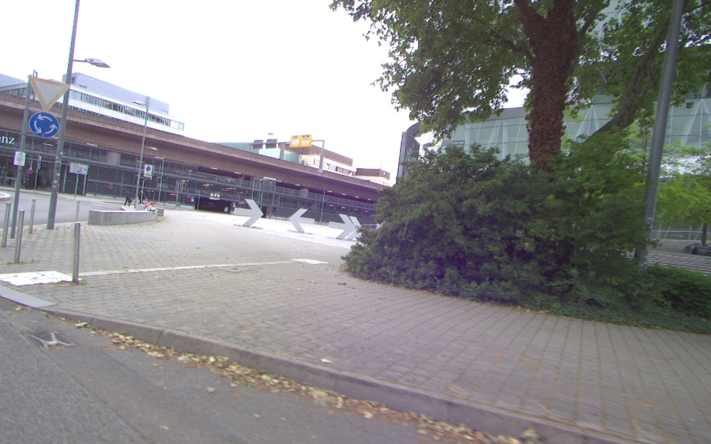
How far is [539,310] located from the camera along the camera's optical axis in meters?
8.49

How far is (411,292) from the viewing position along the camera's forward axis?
8.76m

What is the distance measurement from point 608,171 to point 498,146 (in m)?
2.53

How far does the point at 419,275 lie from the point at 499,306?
185 cm

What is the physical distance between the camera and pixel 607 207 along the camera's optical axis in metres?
9.60

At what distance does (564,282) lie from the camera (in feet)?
35.3

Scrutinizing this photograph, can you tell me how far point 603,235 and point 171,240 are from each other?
40.4 feet

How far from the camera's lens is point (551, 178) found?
11217 mm

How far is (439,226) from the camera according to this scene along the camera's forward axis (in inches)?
378

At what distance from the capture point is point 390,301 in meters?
7.33

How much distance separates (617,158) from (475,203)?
3437 millimetres

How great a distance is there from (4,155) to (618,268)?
70.5 meters

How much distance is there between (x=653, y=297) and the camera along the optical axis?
1077 cm

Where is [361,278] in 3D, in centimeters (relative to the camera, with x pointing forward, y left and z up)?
(1020, -13, -132)

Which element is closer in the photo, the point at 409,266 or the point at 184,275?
the point at 184,275

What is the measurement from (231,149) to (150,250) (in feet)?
234

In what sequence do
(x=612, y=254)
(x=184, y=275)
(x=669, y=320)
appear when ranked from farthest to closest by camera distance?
1. (x=612, y=254)
2. (x=669, y=320)
3. (x=184, y=275)

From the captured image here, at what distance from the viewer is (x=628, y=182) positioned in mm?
9528

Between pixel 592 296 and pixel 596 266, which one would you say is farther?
pixel 596 266

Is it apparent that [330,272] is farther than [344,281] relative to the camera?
Yes

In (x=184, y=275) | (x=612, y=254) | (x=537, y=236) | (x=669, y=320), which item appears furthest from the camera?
(x=537, y=236)

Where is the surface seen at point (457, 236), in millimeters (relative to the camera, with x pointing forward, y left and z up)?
(9738, -2339, -333)

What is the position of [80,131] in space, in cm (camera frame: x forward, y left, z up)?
(6528, 4236, 1340)
